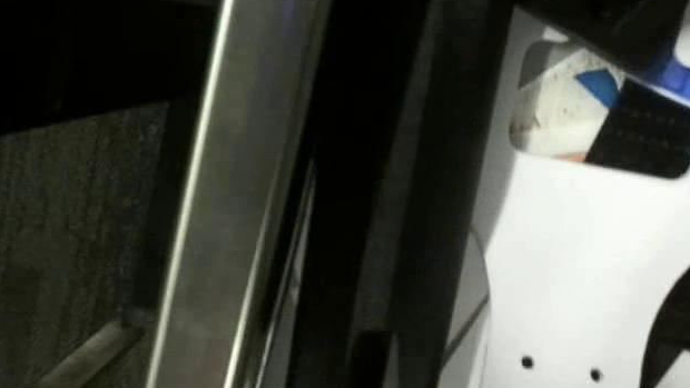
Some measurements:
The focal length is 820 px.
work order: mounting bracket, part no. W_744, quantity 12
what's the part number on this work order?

the part number is W_744.

need distance the white cut-out plate located at 594,264 to pixel 25,266
I need it in cm. Round it.

About 91 centimetres, straight-line.

In this photo, does the white cut-out plate located at 594,264 lie less than 30 centimetres from the point the shot was taken from?

yes

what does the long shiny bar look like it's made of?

it looks like it's made of metal.

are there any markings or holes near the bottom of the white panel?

yes, there are two small dark round dots or holes near the bottom.

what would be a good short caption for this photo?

close-up of a shiny bar beside a white panel

Report the depth value at pixel 374,190. I need it in cm. Round it.

Pixel 374,190 sits about 19 centimetres away.

